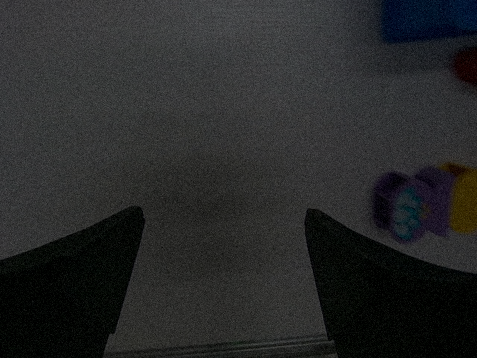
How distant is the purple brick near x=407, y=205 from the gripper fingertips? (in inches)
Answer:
7.7 in in a straight line.
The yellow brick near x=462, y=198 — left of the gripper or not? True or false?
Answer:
false
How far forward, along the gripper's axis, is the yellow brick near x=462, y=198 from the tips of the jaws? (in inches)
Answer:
Approx. 2.9 in.
